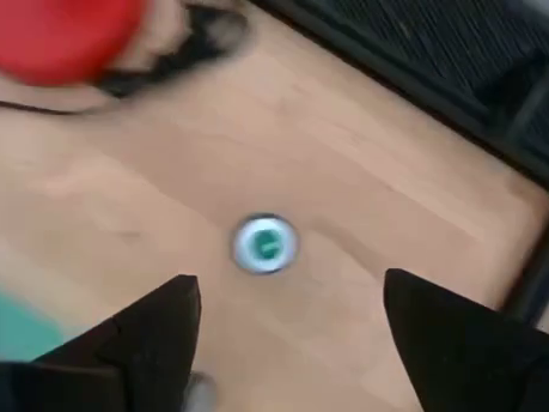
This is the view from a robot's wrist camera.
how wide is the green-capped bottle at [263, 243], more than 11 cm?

No

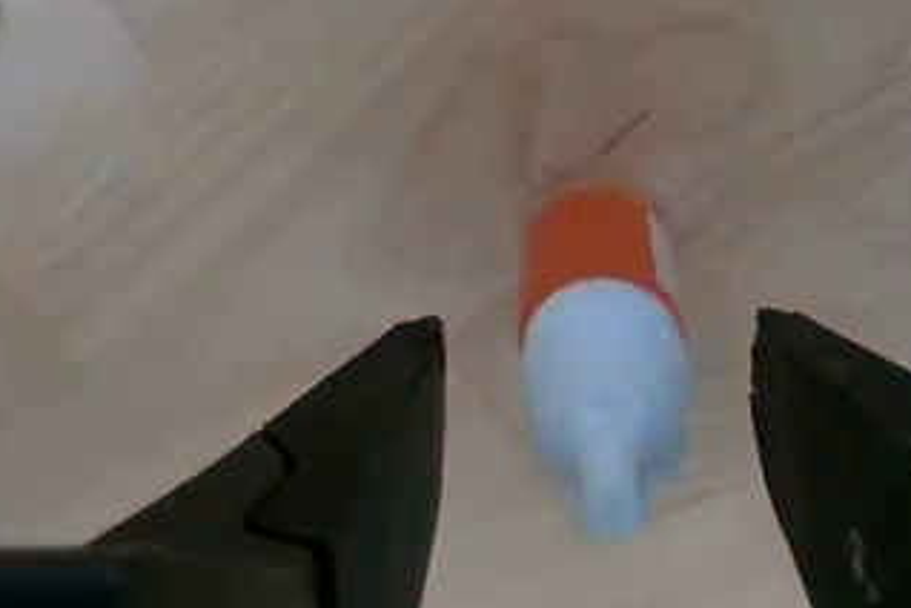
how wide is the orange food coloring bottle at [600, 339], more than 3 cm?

No

